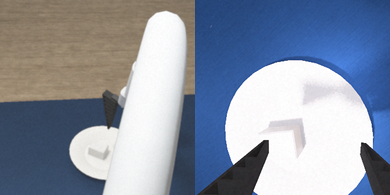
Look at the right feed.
How much reach is still needed along the approach axis to get level with the block?
a) 1.0 cm
b) 2.0 cm
c) 8.8 cm
d) 4.2 cm
d
Would the hand remain short of the plate following a 3 cm forward move along its axis?
a) No
b) Yes
b
What left-right shift would put the TCP in line with the block?
a) 3.0 cm right
b) 3.0 cm left
b
left/right distance from the fingertips to the plate
0.3 cm right.
